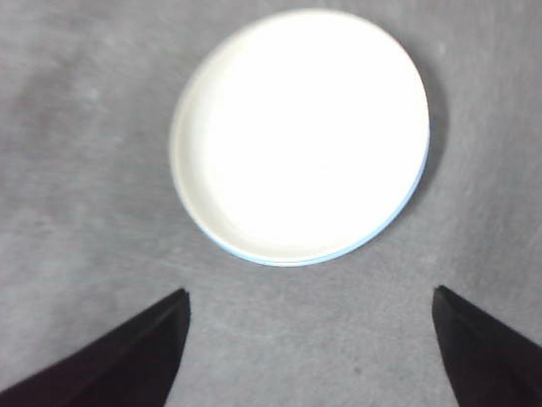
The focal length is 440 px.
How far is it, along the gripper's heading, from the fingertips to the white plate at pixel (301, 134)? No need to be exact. 26 centimeters or so.
